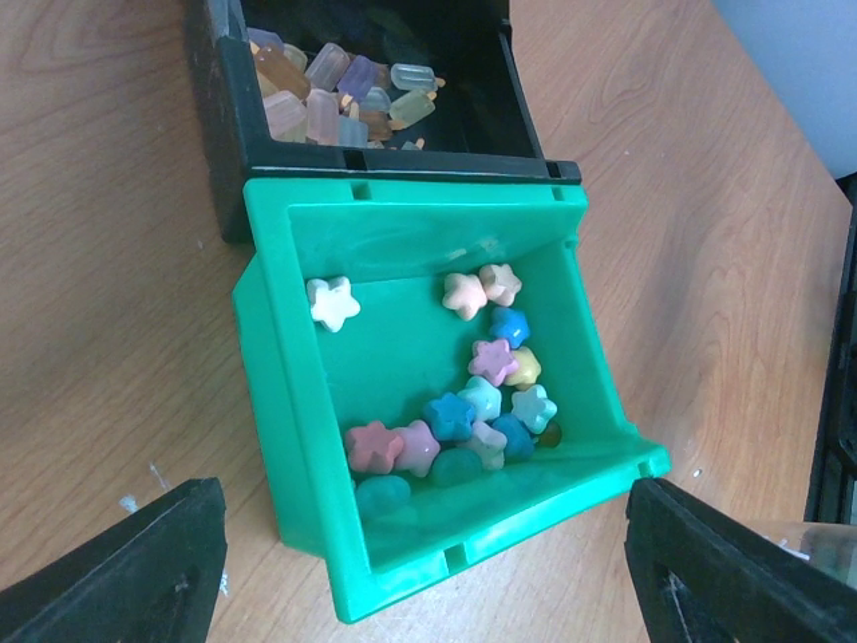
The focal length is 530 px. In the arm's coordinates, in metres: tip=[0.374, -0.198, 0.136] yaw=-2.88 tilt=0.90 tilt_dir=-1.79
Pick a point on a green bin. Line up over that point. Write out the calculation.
Green bin: pixel (394, 235)
Where the gripper would land: (338, 511)
Gap right in the picture ≈ 0.025 m
Gap up in the picture ≈ 0.096 m
Picture right, in the arm's axes = (cos(yaw), sin(yaw)) = (cos(-2.88), sin(-2.88)) = (-0.966, -0.259)
Picture up, in the arm's axes = (-sin(yaw), cos(yaw)) = (0.259, -0.966)
Move = gap right · picture right + gap up · picture up = 0.025 · (-0.966, -0.259) + 0.096 · (0.259, -0.966) = (0.001, -0.099) m
New position = tip + move = (0.374, -0.198) + (0.001, -0.099) = (0.375, -0.297) m
Distance to move = √(0.001² + (-0.099)²) = 0.099 m
Lined up already (within 0.02 m)? 0.099 ≥ 0.02, so no
